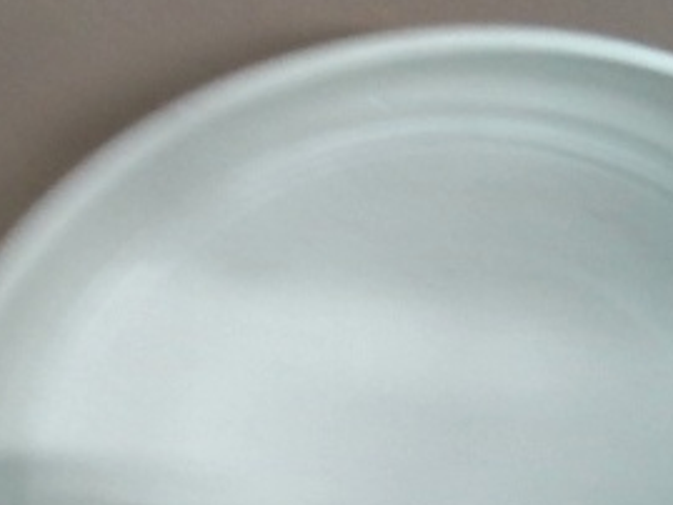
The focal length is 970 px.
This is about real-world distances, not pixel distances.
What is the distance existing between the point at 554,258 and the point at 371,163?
0.039m

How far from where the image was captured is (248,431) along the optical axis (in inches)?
7.35

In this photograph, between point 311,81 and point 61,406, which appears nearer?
point 311,81

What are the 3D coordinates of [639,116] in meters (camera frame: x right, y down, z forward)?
(0.049, -0.022, 0.167)

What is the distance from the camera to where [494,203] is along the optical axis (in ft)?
0.580

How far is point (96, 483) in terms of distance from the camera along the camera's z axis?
186 millimetres

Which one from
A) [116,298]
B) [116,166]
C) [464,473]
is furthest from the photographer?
[464,473]

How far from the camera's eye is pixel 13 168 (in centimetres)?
17.3

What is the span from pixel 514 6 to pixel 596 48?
0.024 meters

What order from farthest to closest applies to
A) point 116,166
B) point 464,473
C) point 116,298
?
1. point 464,473
2. point 116,298
3. point 116,166

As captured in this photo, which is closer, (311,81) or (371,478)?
(311,81)

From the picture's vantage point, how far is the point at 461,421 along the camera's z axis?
0.190 m

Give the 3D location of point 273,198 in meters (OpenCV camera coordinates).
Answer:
(-0.011, -0.009, 0.172)

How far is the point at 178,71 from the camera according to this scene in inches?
6.72

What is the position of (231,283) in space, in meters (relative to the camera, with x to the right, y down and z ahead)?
(-0.019, 0.006, 0.177)

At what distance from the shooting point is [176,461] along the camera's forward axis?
0.613 feet

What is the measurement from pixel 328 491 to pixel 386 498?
0.039 feet

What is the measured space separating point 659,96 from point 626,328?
46 mm

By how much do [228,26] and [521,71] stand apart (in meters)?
0.050

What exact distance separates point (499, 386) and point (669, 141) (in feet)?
0.177

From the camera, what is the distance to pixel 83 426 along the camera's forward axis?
0.595 feet

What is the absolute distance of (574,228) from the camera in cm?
17.9

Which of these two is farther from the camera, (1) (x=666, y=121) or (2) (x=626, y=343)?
(2) (x=626, y=343)
